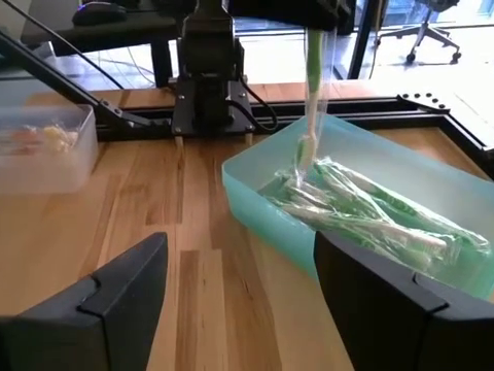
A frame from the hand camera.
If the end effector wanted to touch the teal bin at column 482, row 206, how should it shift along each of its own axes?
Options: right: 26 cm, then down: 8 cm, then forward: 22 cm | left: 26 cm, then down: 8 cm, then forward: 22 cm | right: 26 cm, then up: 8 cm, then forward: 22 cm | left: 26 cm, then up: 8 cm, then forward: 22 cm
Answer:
right: 26 cm, then down: 8 cm, then forward: 22 cm
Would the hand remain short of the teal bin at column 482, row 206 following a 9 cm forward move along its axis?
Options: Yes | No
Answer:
Yes
